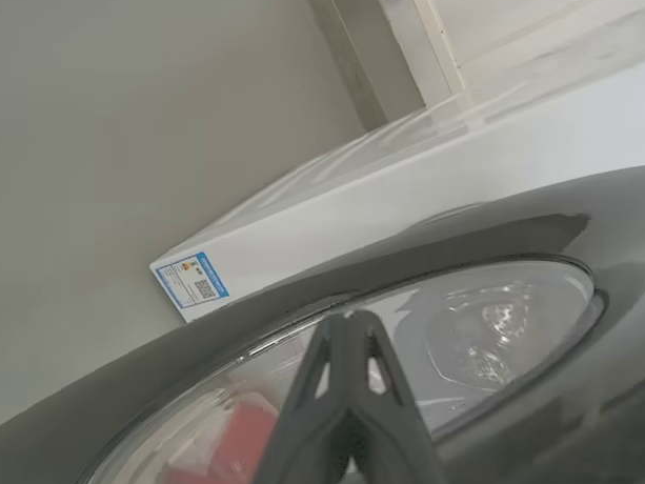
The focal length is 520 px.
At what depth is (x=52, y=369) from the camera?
583 mm

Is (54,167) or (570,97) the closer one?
(570,97)

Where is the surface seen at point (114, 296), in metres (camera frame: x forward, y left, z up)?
(0.656, 0.258, -0.067)

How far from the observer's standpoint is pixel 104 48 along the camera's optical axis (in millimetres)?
719

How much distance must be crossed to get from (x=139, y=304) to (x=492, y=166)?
0.484 meters

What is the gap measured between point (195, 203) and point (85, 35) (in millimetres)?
269

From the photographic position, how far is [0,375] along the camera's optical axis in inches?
21.38

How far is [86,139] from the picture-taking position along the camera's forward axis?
0.671 m

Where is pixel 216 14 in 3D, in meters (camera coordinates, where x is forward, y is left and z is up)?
(0.908, 0.187, 0.404)

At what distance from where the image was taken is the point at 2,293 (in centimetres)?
56.1

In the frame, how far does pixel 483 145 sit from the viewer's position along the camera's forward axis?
40.6 cm

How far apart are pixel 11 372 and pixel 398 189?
442 millimetres

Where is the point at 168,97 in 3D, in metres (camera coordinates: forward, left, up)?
(0.788, 0.232, 0.220)

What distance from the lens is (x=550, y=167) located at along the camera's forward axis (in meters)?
0.386

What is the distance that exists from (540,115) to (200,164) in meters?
0.558

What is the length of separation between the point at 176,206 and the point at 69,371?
0.863 ft

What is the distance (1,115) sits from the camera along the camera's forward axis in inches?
23.52

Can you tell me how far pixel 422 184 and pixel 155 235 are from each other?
0.417 meters

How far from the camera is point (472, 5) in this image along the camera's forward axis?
1.201 m
